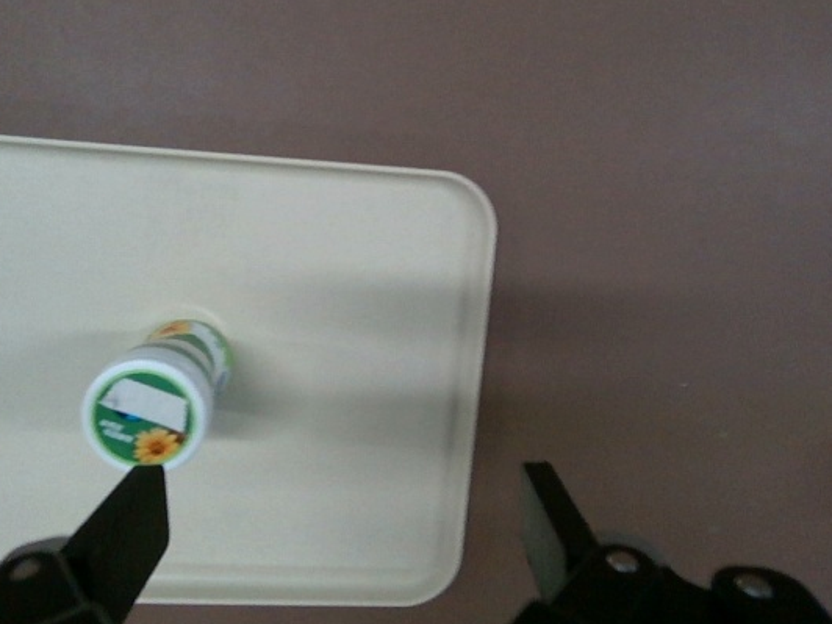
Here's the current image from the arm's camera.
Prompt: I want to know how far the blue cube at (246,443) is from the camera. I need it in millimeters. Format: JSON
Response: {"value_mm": null}

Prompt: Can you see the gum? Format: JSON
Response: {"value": true}

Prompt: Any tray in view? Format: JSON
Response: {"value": true}

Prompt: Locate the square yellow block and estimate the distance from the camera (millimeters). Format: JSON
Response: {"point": null, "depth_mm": null}

